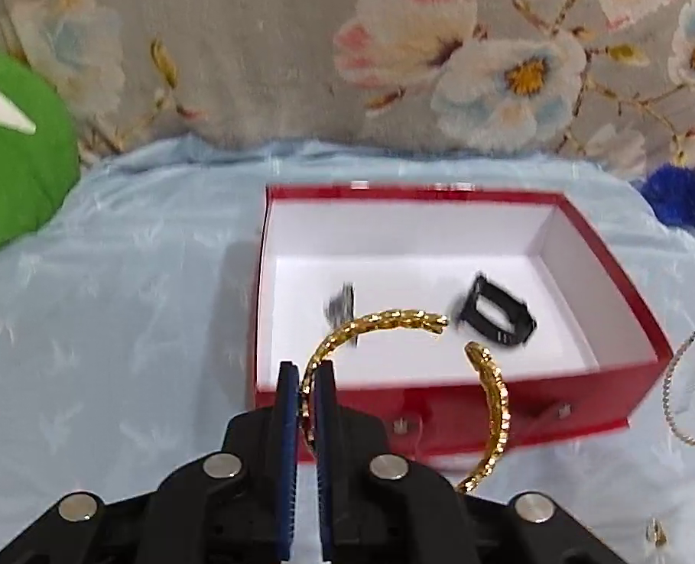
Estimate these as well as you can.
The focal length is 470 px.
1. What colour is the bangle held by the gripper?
The bangle is gold.
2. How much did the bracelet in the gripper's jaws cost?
Can't tell from the photo.
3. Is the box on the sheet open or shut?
The box is open, with its inside showing.
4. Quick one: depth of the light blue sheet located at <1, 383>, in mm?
338
